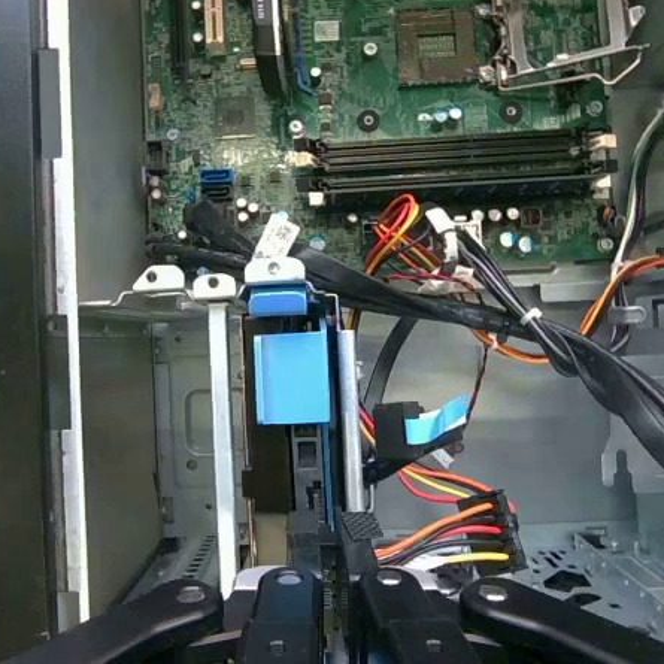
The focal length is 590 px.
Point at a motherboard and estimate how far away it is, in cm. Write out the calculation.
Location: (318, 82)
Edge pixels: (146, 108), (606, 108)
Size in the image = 606 - 146 = 460 px
Real size ~ 24.3 cm
Depth = focal length * real size / size in the image = 590 * 24.3 / 460 = 31.2 cm
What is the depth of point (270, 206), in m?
0.315
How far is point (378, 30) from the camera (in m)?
0.317
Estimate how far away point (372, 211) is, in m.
0.306
